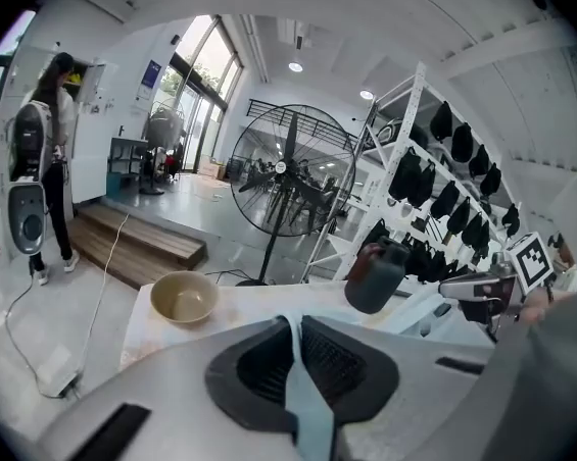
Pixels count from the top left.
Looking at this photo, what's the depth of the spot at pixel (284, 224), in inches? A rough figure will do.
It's roughly 41in from the lens.
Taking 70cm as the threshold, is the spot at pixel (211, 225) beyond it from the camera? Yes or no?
Yes
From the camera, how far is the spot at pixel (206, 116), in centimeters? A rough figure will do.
Roughly 400cm from the viewpoint.
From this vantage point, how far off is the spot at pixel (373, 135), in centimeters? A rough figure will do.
Approximately 96cm.
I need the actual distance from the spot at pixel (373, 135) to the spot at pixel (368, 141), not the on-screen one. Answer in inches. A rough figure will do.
The distance is about 7in.
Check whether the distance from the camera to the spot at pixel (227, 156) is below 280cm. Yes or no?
No
